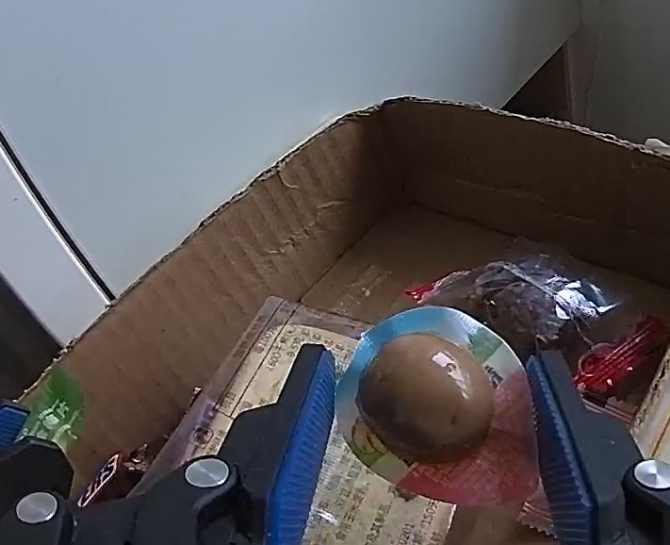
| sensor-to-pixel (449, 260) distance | 255 millimetres |
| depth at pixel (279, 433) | 92 millimetres |
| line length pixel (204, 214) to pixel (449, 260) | 169 millimetres |
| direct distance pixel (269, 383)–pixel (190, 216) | 199 millimetres |
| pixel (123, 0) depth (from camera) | 266 millimetres |
